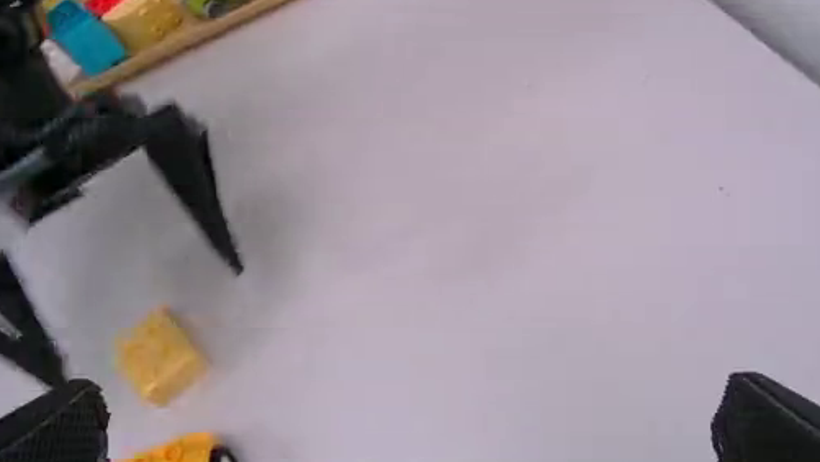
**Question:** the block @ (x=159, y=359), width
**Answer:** 3.4 cm.

